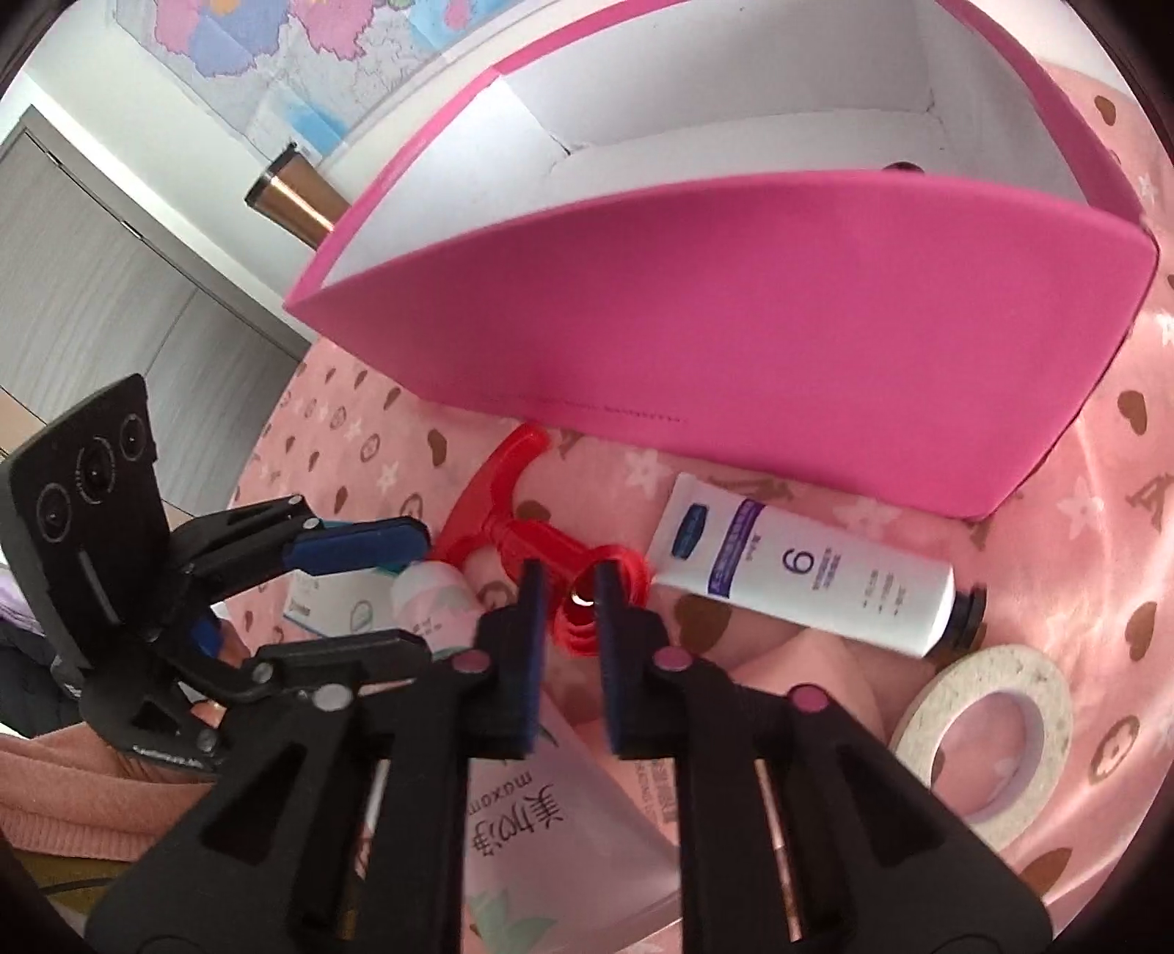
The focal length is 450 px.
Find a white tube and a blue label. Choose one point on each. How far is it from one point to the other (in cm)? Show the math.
White tube: pixel (727, 548), depth ~ 12.1 cm
Blue label: pixel (690, 528), depth ~ 13.4 cm
Gap across the image ~ 0.9 cm
Depth gap = 13.4 - 12.1 = 1.3 cm
Straight-line distance = sqrt(gap across the image**2 + depth gap**2) = sqrt(0.9**2 + 1.3**2) = 1.6 cm
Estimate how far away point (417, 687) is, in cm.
7.1
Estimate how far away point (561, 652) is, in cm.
14.6
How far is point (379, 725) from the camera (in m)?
0.066
